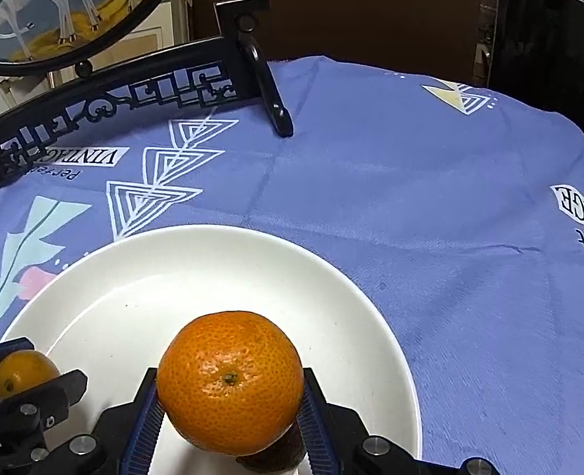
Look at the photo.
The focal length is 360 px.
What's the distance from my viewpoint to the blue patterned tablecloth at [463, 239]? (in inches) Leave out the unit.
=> 10.1
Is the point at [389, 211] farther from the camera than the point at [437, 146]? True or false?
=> false
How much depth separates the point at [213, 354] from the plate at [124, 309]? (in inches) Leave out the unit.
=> 4.8
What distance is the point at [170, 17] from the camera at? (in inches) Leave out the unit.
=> 35.8
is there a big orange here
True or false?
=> true
